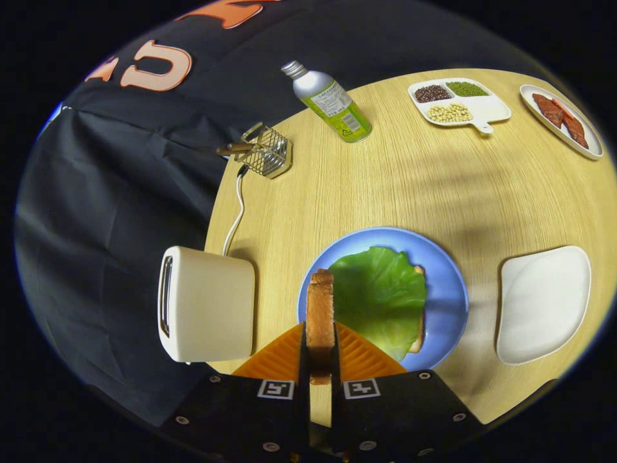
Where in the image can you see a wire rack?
[266, 151]

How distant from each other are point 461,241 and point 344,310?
160 millimetres

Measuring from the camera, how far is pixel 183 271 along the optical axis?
26.5 cm

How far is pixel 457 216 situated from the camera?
0.198m

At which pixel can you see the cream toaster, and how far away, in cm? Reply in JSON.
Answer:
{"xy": [205, 312], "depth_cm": 27.5}

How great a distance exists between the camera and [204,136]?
0.808 m

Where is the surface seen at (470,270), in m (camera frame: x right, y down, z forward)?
(0.170, 0.045, 0.171)

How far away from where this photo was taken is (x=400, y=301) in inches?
7.44

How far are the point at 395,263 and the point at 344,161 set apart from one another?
22.4 centimetres

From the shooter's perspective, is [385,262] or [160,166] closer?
[385,262]

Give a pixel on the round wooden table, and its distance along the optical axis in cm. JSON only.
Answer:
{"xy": [404, 186], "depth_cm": 25.5}

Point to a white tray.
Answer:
[542, 302]

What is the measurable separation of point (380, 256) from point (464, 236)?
4.00 inches

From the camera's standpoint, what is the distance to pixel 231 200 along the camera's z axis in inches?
22.31

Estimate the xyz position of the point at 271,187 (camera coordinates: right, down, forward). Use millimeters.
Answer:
(-82, -112, 452)

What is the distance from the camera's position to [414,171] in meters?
0.251

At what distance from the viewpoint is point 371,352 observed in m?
0.092

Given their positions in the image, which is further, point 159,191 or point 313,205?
point 159,191

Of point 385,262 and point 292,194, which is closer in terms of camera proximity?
point 385,262

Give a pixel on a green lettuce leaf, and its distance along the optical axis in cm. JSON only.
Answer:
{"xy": [382, 296], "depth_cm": 20.3}

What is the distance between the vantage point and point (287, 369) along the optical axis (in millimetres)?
79

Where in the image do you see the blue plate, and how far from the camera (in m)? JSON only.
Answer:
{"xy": [449, 289], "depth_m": 0.167}

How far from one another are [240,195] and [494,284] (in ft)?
1.843
